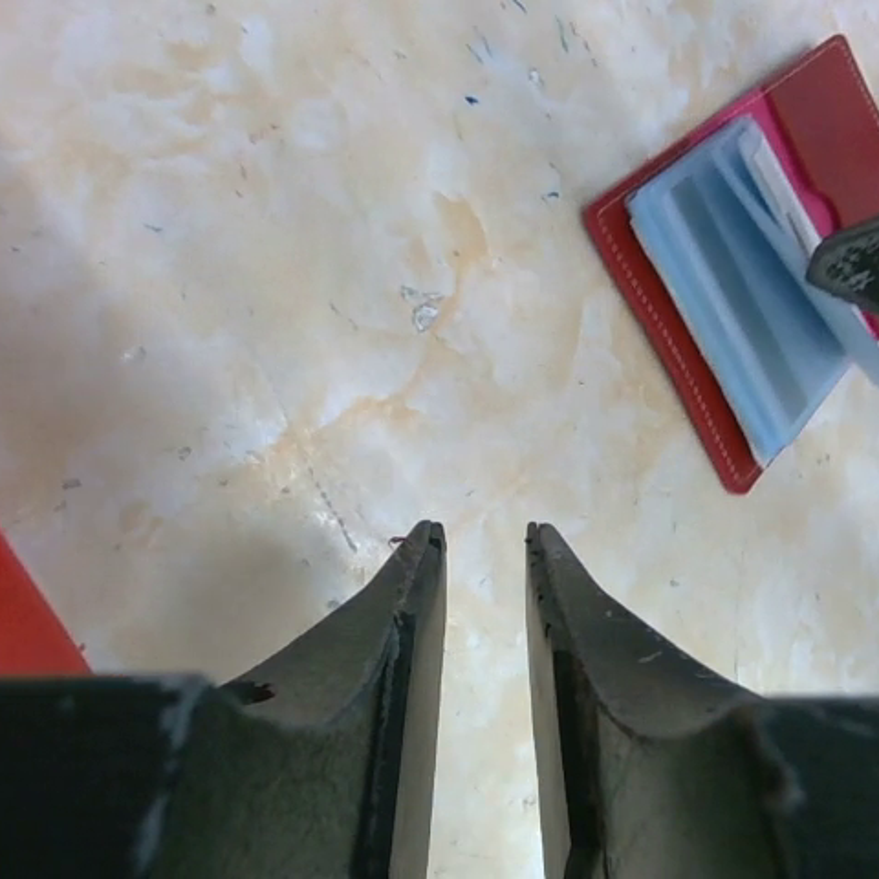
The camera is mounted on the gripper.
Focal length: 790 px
Give the distance from the end effector fingertips to the dark red folding card holder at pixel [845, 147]. Measure in centimeters. No need to be exact. Don't use digits.
Answer: twenty-four centimetres
